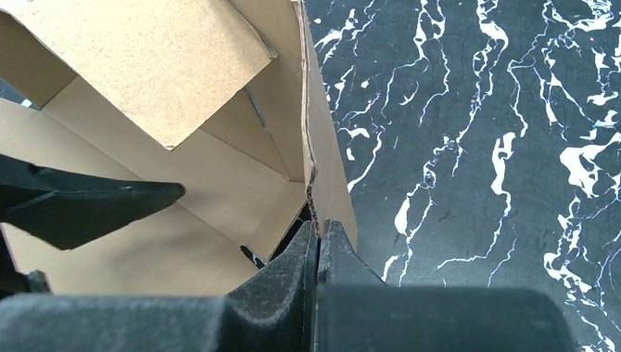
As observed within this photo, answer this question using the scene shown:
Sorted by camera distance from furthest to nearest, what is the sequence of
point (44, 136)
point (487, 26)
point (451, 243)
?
point (44, 136), point (487, 26), point (451, 243)

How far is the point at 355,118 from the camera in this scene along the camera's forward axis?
320 mm

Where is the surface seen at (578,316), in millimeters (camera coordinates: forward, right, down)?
(225, 161, 84)

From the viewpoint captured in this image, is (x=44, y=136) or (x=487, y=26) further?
(x=44, y=136)

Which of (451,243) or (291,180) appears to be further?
(291,180)

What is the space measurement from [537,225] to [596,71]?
14.3 cm

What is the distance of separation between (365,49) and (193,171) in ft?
0.59

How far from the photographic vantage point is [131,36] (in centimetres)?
13.3

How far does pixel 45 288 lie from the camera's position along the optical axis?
0.731 ft

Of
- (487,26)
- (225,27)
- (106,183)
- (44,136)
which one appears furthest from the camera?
(44,136)

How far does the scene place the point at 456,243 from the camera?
0.26m

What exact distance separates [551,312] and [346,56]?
0.34 meters

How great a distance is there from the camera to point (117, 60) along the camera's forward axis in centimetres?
13.0

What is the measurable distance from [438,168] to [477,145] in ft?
0.12

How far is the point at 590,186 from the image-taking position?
25.9 cm

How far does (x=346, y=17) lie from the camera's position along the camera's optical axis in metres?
0.38

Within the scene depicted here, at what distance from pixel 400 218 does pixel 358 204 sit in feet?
0.10

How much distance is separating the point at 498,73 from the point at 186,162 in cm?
26.1

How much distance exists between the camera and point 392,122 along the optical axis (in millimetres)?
313

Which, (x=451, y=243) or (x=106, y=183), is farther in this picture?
(x=451, y=243)

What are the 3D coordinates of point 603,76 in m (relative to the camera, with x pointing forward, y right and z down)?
(0.295, 0.229, -0.078)

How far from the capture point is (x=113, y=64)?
0.425 feet

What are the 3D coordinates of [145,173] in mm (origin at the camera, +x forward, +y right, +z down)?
(334, -131, -2)
